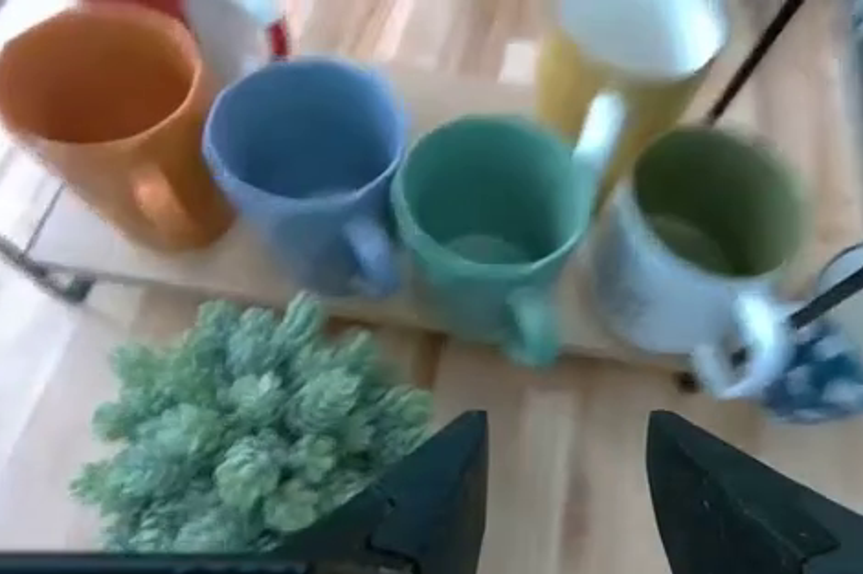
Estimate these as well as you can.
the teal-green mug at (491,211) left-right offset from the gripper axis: 1.1 inches to the left.
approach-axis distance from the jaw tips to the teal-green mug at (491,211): 9.7 inches.
